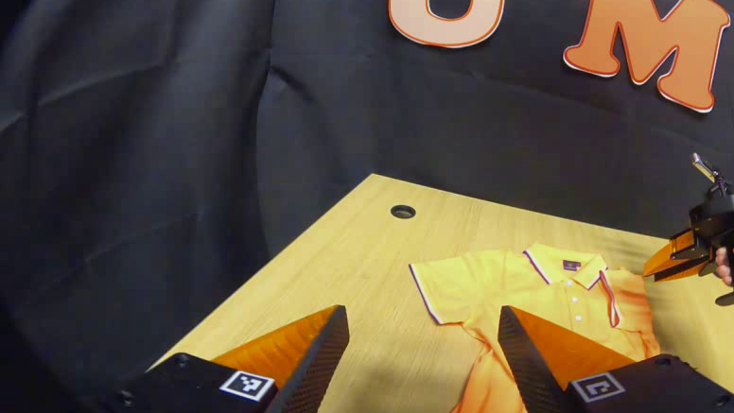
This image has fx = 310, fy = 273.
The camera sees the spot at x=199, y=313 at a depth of 714 millimetres.
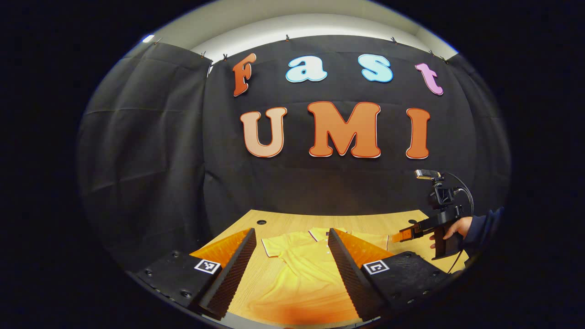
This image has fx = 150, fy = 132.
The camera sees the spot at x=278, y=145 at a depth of 823 millimetres.
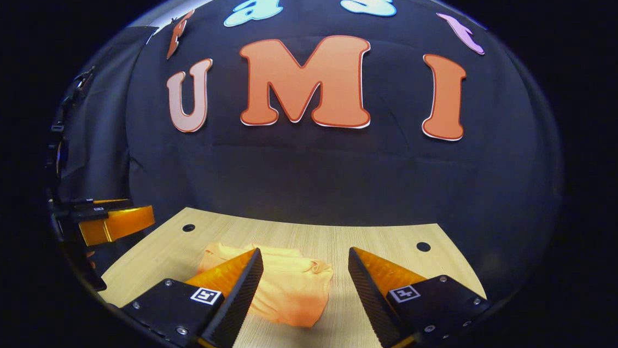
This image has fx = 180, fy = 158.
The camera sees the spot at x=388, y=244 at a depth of 460 millimetres.
